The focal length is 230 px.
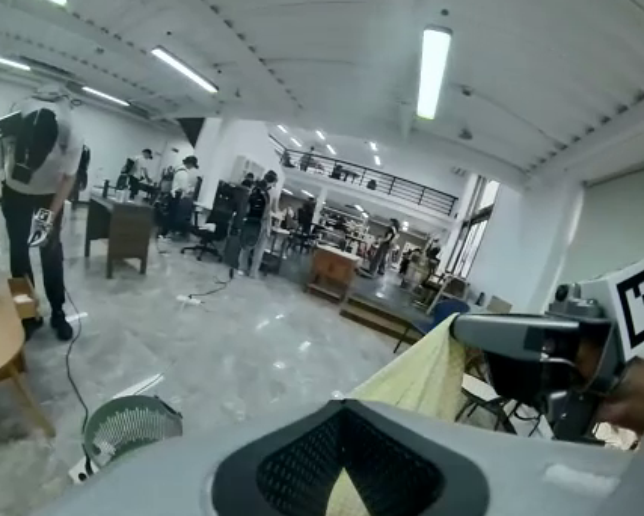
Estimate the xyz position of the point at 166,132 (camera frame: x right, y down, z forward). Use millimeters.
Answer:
(-4018, -3323, 5111)

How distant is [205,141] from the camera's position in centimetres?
434.3

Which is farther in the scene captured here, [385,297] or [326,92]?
[385,297]

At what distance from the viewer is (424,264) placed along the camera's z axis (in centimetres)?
442.9

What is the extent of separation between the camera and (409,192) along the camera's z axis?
15.698ft

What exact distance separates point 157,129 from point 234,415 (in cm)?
679.2

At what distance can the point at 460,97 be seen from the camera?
1938mm

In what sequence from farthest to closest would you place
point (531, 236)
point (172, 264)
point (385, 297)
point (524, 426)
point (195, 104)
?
1. point (195, 104)
2. point (385, 297)
3. point (172, 264)
4. point (531, 236)
5. point (524, 426)

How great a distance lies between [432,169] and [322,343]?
14.236 ft

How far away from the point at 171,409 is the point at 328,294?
2840mm

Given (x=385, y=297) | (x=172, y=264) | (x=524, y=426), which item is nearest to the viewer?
(x=524, y=426)

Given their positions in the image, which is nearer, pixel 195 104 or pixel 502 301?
pixel 502 301

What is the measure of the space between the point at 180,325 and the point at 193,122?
5386mm

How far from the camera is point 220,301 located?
2293mm

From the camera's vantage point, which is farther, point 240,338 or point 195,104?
point 195,104

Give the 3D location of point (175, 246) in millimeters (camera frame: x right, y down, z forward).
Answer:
(-2433, -235, 3546)

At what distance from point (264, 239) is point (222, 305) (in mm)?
1338

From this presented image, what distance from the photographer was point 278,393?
1294 mm

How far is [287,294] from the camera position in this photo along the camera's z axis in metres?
3.12

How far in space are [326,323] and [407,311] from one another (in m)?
1.48

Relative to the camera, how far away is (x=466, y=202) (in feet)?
14.08

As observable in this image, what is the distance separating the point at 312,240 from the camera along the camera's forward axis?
4.82m

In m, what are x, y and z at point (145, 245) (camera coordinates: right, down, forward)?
(-1.863, -0.180, 2.149)
